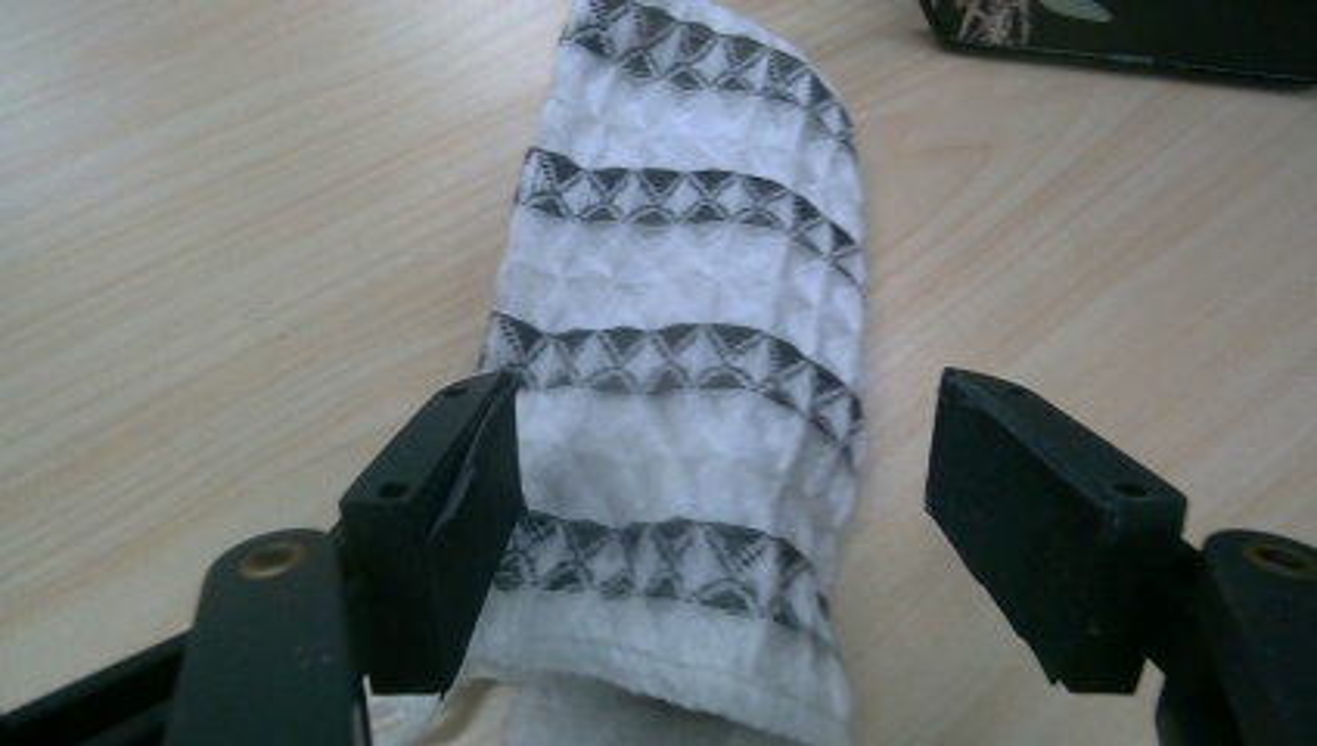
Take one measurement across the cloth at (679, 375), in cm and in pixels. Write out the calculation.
Physical size ~ 7.3 cm
Endpoints: (482, 368), (861, 382)
Apparent size = sqrt((861 - 482)**2 + (382 - 368)**2) = 379 px
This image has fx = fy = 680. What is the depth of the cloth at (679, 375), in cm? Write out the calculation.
Depth = focal length * physical size / apparent size = 680 * 7.3 / 379 = 13.1 cm
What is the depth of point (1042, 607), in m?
0.075
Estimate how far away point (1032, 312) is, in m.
0.157
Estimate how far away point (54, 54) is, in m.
0.203
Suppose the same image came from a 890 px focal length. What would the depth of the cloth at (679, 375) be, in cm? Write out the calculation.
Depth = focal length * physical size / apparent size = 890 * 7.3 / 379 = 17.1 cm
